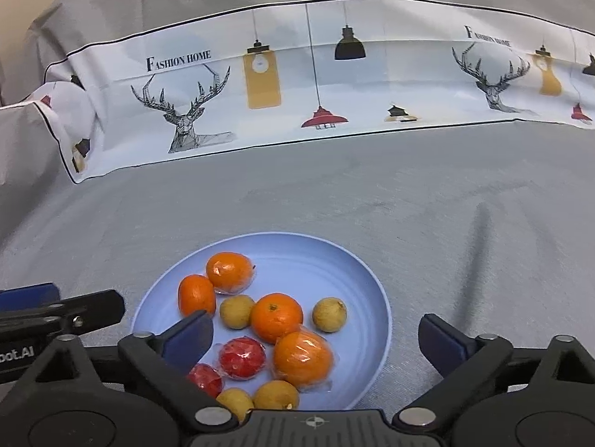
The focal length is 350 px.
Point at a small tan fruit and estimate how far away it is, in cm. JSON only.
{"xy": [331, 313], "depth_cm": 24.9}
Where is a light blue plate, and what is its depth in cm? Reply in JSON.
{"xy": [305, 267], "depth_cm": 30.8}
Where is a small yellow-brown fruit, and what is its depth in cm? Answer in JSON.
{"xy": [277, 393], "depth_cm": 19.6}
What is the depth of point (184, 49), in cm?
55.6
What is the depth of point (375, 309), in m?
0.255
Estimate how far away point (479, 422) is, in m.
0.052
